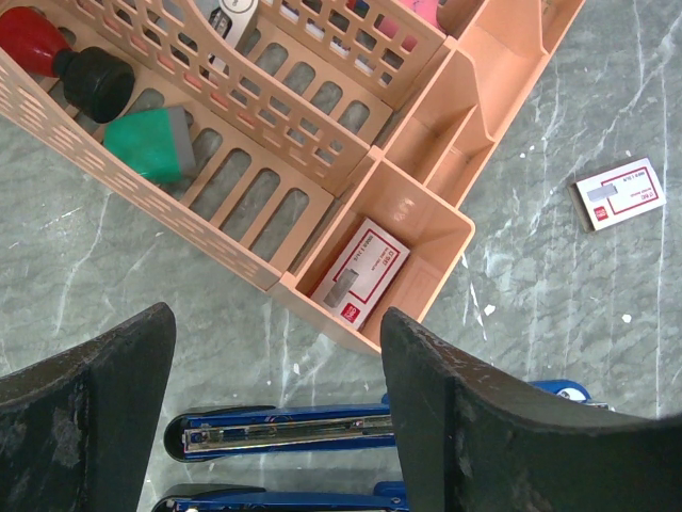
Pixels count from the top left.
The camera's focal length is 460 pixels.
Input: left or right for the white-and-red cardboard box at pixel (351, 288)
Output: right
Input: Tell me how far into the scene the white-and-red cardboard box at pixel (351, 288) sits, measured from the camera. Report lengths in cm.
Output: 29.7 centimeters
